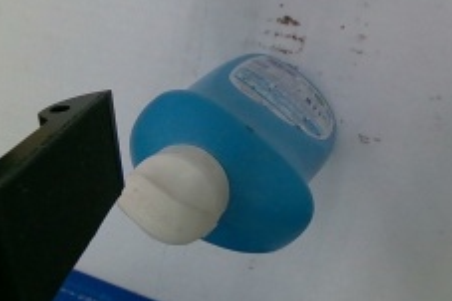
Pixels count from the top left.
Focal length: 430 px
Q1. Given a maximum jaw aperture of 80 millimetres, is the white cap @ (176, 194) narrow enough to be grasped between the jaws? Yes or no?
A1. yes

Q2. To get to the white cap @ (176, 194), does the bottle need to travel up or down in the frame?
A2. down

